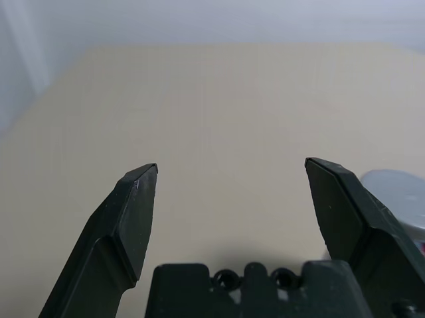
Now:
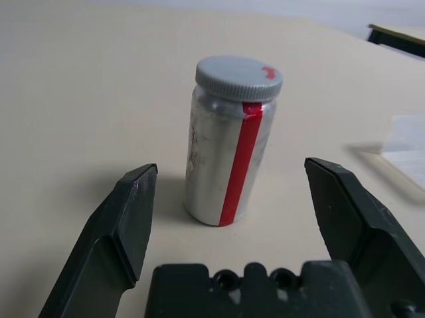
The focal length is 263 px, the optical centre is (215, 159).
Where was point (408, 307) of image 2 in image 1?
on the gripper
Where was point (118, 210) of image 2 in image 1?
on the gripper
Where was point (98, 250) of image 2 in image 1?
on the gripper
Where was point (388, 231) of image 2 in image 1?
on the gripper
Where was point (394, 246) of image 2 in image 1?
on the gripper
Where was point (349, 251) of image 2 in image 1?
on the gripper
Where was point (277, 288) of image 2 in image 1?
on the gripper
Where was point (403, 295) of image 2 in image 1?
on the gripper
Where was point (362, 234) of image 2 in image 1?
on the gripper
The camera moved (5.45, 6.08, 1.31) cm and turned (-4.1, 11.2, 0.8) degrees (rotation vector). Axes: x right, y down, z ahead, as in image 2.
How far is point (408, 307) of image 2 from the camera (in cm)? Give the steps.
Same point in image 1: it moves with the camera, so can't triangulate
Depth: about 6.0 cm
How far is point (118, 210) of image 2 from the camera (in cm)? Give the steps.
Same point in image 1: it moves with the camera, so can't triangulate
Depth: about 8.5 cm
